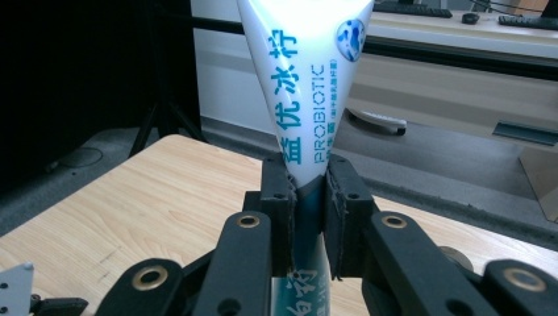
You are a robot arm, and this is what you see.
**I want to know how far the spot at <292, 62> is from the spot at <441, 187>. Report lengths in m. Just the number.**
1.589

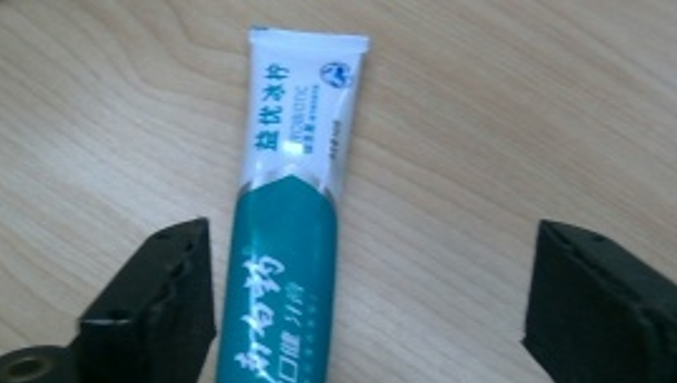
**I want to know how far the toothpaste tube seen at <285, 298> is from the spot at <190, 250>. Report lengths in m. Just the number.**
0.080

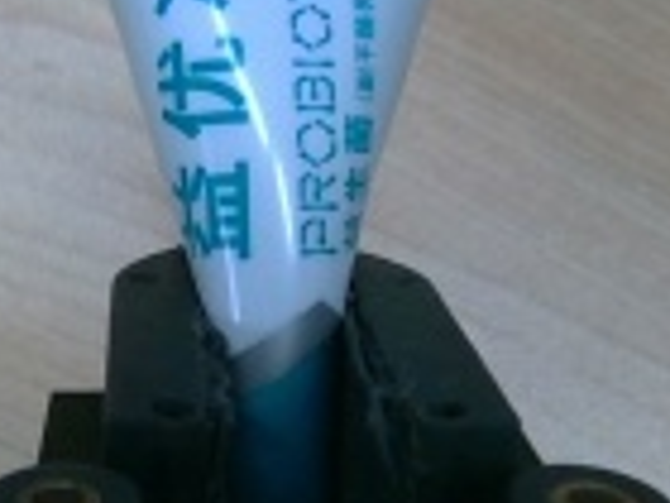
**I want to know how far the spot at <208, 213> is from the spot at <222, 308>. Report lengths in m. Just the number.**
0.009

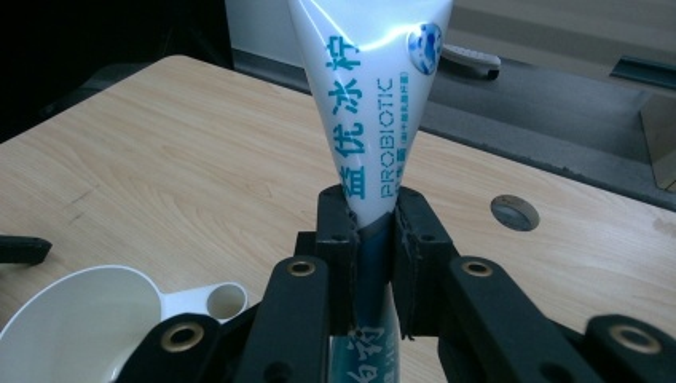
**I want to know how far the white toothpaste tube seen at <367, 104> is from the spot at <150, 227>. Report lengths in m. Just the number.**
0.311

